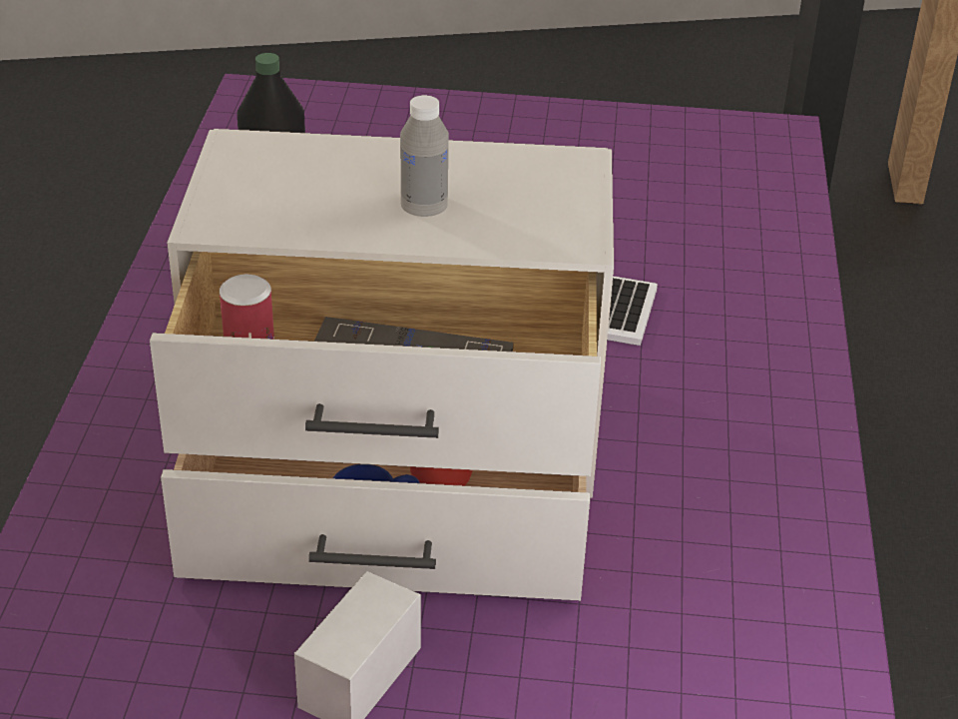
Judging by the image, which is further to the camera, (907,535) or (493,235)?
(907,535)

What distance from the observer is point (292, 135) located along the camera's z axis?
185.5 cm

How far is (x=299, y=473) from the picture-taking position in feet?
6.12

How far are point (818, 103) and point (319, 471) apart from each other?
5.269 ft

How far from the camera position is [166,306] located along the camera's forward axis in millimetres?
2139

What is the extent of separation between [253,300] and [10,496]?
1274mm

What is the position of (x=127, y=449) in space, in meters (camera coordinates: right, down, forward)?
(-0.420, 0.108, 1.908)

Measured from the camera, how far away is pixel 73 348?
3068 millimetres

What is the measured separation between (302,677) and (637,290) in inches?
32.16

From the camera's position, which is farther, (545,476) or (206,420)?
(545,476)

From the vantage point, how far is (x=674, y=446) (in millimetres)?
1937

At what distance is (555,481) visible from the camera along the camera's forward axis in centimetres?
186.4

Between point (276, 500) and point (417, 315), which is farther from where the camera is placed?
point (417, 315)

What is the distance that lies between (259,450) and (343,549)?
0.472ft

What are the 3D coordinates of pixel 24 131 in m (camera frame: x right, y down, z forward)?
(-1.055, -0.529, 3.707)

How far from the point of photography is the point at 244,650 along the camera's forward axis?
1665 millimetres

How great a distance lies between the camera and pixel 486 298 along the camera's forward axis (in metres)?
1.80
